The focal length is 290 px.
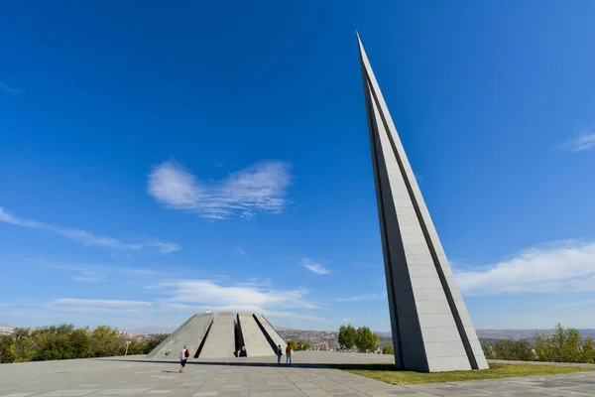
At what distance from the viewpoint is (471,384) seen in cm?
1170

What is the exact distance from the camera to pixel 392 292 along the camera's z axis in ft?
64.7

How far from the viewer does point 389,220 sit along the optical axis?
68.5 feet

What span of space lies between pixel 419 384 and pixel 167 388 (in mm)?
10761

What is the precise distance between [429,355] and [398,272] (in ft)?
16.3

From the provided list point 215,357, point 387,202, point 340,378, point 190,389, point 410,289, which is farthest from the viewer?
point 215,357

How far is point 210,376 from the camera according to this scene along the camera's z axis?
54.0 feet

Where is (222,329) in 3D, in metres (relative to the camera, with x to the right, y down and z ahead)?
(-11.34, 19.76, 43.78)

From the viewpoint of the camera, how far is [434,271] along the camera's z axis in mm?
18422

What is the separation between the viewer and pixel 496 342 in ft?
199

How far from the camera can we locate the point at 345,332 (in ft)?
255

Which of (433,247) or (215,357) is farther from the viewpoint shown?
(215,357)

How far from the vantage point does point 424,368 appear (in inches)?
620

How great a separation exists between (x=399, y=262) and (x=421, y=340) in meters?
4.70

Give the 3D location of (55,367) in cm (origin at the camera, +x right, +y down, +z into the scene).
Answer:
(-1974, 1377, 2353)

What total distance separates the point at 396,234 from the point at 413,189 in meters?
4.07

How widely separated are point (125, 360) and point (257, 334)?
649 inches

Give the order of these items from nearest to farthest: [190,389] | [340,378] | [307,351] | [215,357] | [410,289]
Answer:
[190,389] < [340,378] < [410,289] < [215,357] < [307,351]

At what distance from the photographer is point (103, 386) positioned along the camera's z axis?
13.2 metres

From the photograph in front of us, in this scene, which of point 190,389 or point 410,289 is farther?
point 410,289

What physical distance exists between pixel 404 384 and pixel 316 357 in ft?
68.1

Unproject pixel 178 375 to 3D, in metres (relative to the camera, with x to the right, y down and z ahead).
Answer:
(-7.10, 10.60, 17.31)

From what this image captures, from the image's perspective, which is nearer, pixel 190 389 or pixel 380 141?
pixel 190 389
